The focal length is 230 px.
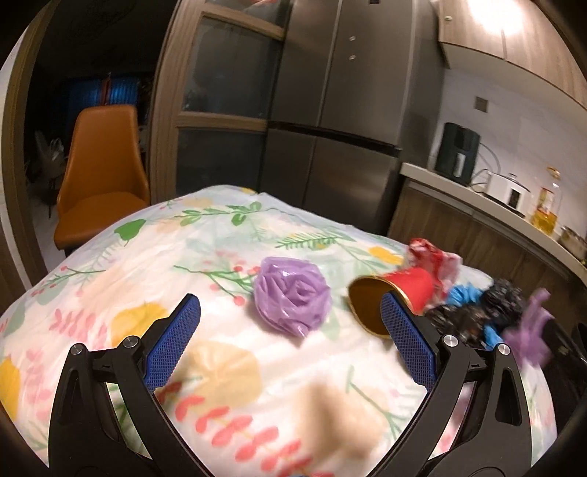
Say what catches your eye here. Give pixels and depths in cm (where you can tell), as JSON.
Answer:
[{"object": "orange chair", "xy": [99, 176]}, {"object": "cup", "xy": [417, 286], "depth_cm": 19.3}, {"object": "crumpled purple bag", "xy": [290, 297], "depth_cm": 17.8}, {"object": "floral tablecloth", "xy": [206, 367], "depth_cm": 13.2}]

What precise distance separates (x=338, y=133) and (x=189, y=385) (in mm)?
909

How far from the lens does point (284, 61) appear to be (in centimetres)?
90.8

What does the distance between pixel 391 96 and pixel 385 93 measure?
0.092 feet

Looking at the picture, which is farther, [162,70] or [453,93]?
[453,93]

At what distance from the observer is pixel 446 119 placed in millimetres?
976

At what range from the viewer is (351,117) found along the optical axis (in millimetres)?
764

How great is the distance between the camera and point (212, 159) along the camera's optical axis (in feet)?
3.43

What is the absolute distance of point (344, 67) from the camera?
0.71 meters

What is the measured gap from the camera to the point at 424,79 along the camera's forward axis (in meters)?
0.65

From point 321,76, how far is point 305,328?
3.250 ft

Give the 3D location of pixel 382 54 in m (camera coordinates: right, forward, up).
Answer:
(0.343, 0.585, 0.675)

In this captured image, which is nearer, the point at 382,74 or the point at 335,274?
the point at 335,274

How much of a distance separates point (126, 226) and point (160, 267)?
145 millimetres

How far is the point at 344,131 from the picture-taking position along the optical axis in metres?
0.80

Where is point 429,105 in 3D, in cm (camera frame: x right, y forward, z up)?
(67.1, 79.6, 62.4)

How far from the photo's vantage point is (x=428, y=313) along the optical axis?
181mm

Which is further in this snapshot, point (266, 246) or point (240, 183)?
point (240, 183)
